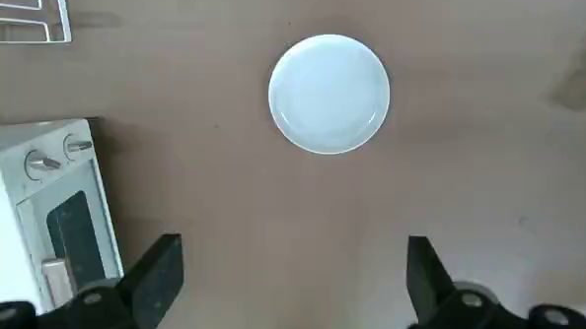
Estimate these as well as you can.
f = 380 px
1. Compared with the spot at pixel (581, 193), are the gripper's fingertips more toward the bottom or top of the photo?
bottom
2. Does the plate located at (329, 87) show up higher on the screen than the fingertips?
yes
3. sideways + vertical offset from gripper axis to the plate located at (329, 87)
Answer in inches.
0.8 right / 1.7 up
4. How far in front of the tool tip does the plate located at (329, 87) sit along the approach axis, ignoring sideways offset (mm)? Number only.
443
